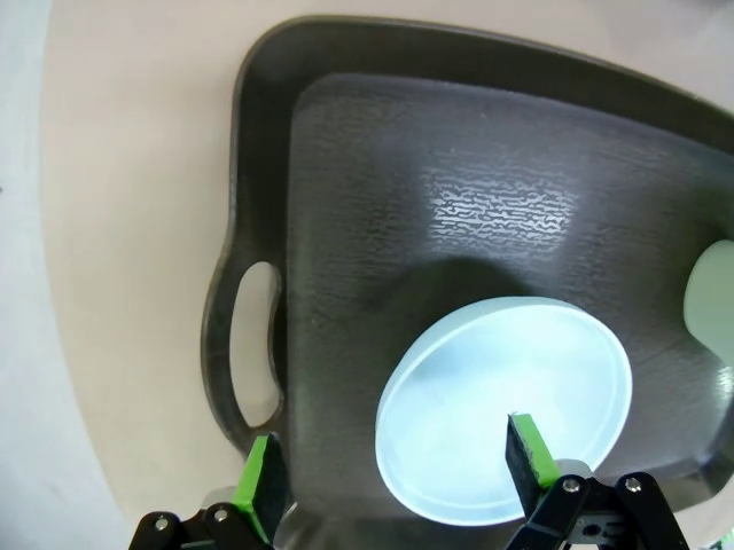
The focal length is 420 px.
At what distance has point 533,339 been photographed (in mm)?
185

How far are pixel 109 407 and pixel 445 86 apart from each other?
23.0 cm

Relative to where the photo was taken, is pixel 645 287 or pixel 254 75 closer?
pixel 254 75

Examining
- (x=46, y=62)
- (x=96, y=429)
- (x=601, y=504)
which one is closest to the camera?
(x=601, y=504)

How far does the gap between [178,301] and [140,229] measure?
0.125ft

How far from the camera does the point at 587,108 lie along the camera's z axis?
0.17m

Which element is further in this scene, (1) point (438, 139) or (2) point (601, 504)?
(1) point (438, 139)

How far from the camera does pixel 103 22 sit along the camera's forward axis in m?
0.14

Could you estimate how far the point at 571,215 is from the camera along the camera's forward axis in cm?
19.1

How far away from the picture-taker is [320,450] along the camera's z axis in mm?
217

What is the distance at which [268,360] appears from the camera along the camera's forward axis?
0.20m

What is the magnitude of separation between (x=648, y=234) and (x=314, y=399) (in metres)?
0.21

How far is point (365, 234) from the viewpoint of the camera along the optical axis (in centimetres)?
18.4

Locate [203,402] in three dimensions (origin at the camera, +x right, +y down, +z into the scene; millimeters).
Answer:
(-82, 62, 200)

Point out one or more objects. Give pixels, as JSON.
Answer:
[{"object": "blue bowl", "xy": [505, 407]}]

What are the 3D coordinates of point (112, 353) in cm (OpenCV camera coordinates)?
(-12.4, 3.5, 18.0)

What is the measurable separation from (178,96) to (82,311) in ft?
0.36

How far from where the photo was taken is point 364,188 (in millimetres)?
177
